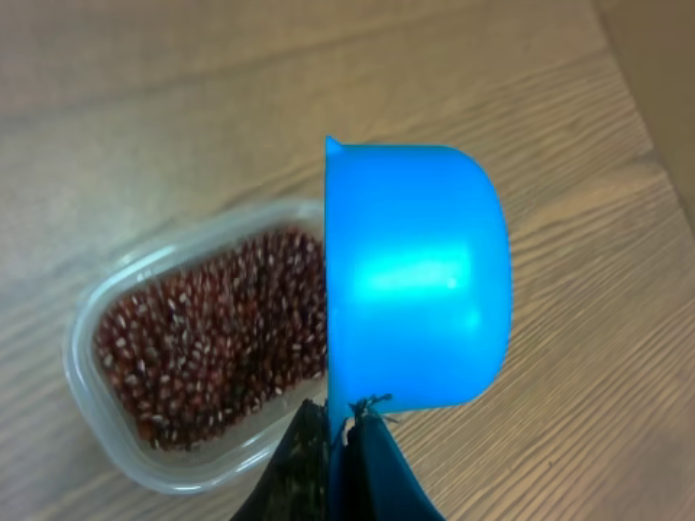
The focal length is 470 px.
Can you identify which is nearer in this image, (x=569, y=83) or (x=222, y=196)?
(x=222, y=196)

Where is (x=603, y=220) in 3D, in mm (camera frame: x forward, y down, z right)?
(468, -40, 257)

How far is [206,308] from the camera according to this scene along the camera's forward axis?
0.265 m

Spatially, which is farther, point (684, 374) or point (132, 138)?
point (684, 374)

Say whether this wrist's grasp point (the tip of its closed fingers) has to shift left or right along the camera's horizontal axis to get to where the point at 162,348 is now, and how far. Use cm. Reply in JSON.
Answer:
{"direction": "left", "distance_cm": 9.6}

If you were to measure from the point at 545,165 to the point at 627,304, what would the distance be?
6.47 inches

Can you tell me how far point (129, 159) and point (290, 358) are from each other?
0.159 meters

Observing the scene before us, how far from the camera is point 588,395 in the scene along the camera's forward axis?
0.427 meters

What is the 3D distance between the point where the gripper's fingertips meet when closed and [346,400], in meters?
0.006

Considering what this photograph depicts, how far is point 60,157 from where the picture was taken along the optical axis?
277 millimetres

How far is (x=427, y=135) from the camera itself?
39.2 centimetres

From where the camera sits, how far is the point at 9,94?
0.887 ft

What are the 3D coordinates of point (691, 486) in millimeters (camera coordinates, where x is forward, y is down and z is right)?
(467, 228, 347)

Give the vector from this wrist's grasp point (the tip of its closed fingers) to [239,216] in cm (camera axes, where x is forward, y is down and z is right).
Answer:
(15.5, -5.8, -5.8)

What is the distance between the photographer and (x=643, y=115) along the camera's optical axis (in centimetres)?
51.9

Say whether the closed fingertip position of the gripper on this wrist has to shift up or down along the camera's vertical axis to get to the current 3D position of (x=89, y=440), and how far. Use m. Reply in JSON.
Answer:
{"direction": "down", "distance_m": 0.067}

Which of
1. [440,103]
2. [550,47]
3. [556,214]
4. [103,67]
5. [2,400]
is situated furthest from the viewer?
[550,47]

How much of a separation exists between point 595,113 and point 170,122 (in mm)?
422

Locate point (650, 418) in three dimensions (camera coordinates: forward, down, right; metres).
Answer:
(0.457, 0.156, 0.299)

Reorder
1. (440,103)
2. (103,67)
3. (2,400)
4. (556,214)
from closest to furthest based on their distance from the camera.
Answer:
(2,400) < (103,67) < (440,103) < (556,214)

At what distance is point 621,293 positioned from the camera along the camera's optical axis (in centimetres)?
46.5

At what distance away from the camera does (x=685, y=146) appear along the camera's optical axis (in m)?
0.499

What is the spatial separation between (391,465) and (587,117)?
510 mm

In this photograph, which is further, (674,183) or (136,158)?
(674,183)

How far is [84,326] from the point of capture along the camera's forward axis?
20.8 cm

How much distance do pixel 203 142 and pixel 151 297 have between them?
12.0cm

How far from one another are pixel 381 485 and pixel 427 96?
382 mm
